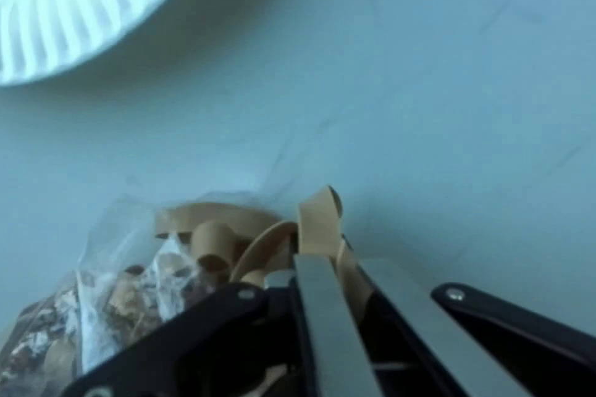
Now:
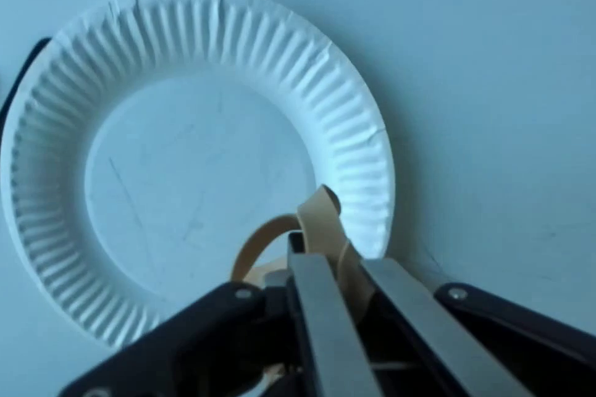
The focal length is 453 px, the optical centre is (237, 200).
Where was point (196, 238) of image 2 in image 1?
out of view
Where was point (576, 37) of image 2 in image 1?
out of view
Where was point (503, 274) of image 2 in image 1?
[450, 5]
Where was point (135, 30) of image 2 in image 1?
out of view
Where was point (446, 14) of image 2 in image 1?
out of view
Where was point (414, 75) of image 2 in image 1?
out of view
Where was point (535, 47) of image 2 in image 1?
out of view
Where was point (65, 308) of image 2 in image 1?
out of view
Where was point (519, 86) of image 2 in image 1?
out of view
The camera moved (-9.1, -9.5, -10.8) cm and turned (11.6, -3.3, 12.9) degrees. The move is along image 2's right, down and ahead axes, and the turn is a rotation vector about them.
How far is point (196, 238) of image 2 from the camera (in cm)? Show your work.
Same point in image 1: out of view, so can't triangulate
Depth by eye ≈ 27.8 cm
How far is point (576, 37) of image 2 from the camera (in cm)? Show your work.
Same point in image 1: out of view, so can't triangulate
Depth by eye ≈ 23.7 cm
